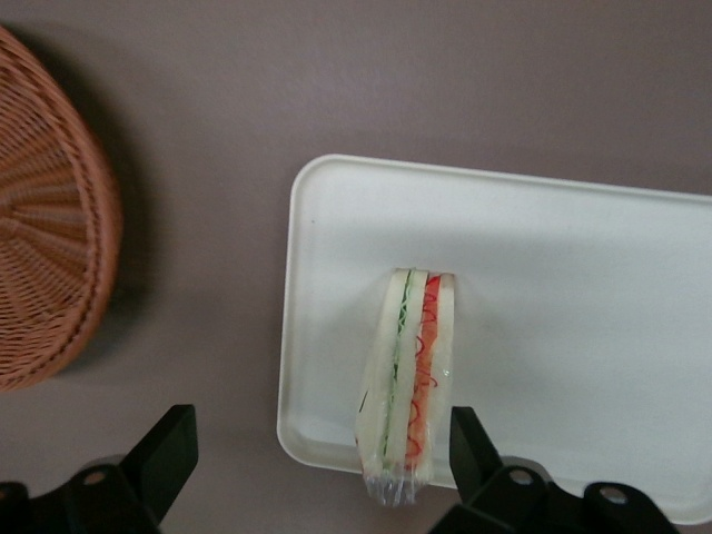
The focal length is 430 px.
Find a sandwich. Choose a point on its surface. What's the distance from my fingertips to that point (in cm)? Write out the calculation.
Where the fingertips would meet: at (326, 411), depth: about 16.3 cm
Sandwich: at (409, 367), depth: about 29.4 cm
Forward = object depth - fingertip depth = 29.4 - 16.3 = 13.1 cm
Right of the fingertips: about 4.7 cm
Down from the fingertips: about 1.2 cm
Distance = sqrt(forward^2 + right^2 + down^2) = sqrt(13.1^2 + 4.7^2 + 1.2^2) = 14.0 cm
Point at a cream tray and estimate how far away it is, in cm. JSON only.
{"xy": [579, 267], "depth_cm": 32.2}
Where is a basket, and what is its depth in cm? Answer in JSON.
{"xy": [46, 290], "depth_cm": 35.7}
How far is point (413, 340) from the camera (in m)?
0.303
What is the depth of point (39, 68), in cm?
26.8
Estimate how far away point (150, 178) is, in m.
0.338
